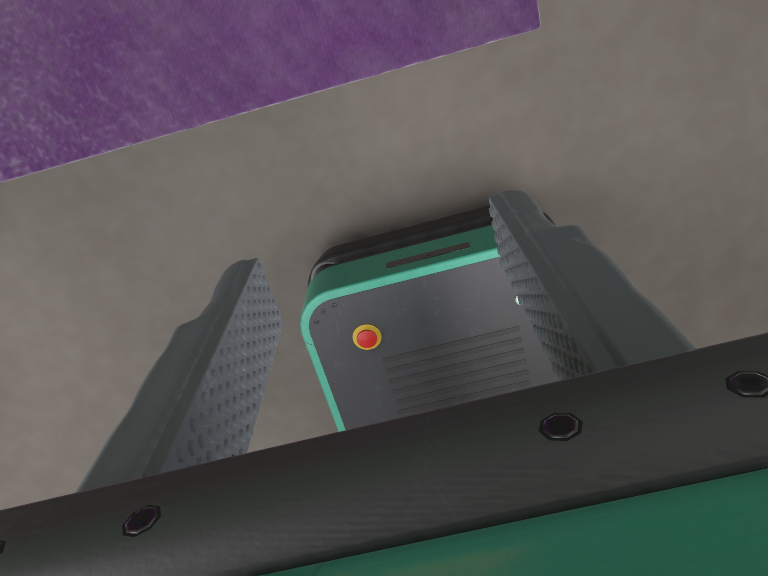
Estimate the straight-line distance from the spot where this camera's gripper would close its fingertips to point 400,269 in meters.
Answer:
0.772

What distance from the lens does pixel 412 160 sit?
3.692ft

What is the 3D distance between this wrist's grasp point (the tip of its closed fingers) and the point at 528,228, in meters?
0.054

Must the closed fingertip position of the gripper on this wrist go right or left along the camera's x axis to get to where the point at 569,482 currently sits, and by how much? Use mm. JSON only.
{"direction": "right", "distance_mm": 19}

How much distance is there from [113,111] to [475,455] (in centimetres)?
34.7

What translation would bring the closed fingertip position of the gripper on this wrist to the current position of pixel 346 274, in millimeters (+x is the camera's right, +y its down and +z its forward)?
(-61, -14, 812)

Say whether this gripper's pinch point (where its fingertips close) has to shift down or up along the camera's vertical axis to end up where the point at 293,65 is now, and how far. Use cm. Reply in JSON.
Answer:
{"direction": "up", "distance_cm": 11.7}

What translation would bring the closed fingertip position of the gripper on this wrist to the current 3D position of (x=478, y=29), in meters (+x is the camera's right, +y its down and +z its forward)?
(0.053, -0.134, 0.145)

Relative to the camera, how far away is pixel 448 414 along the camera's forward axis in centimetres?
7.4

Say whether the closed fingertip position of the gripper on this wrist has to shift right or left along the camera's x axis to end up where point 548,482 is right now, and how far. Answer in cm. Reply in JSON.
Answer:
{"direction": "right", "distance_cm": 1.7}

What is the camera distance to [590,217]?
3.867 feet

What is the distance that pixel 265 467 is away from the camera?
0.075 m

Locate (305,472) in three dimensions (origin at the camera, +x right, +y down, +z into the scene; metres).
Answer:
(-0.009, 0.022, 0.072)

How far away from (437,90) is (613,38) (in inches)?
12.34

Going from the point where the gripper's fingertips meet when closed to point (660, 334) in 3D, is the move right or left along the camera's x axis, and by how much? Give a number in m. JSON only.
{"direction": "right", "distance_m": 0.044}

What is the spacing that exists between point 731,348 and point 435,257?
894mm

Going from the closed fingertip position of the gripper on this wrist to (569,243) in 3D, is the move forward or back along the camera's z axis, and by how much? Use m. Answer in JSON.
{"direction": "back", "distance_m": 0.052}

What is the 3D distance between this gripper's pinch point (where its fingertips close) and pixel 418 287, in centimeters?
77.3

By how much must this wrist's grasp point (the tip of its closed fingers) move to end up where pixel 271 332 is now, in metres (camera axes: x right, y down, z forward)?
(-0.032, 0.021, -0.009)

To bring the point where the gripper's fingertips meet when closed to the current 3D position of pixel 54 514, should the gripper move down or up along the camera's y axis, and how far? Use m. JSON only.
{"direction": "down", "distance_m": 0.037}
